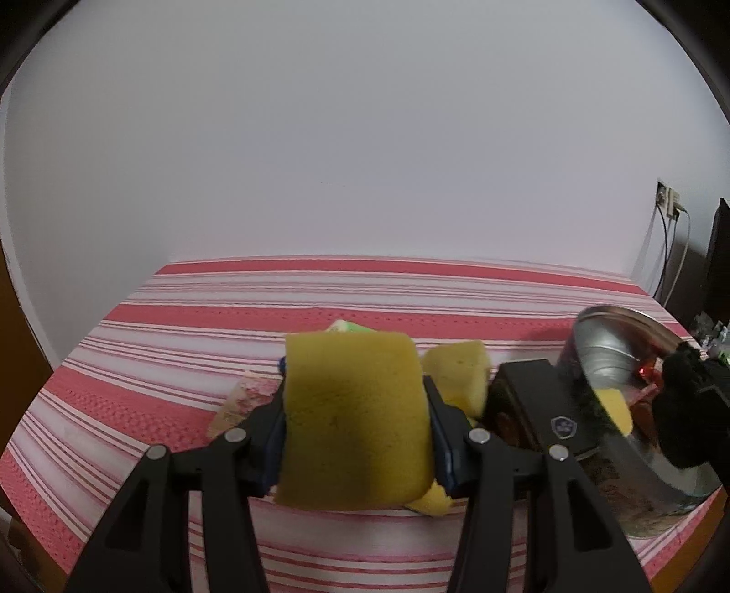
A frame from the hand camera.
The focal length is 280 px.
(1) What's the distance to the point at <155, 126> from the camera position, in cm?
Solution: about 35.5 centimeters
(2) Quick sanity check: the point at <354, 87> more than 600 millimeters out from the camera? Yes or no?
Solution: no
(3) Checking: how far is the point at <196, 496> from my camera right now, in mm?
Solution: about 148 millimeters
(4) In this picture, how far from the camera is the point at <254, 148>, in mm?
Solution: about 390 millimeters
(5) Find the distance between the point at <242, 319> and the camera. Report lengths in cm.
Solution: about 34.6 centimeters
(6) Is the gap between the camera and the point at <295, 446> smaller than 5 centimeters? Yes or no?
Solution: no
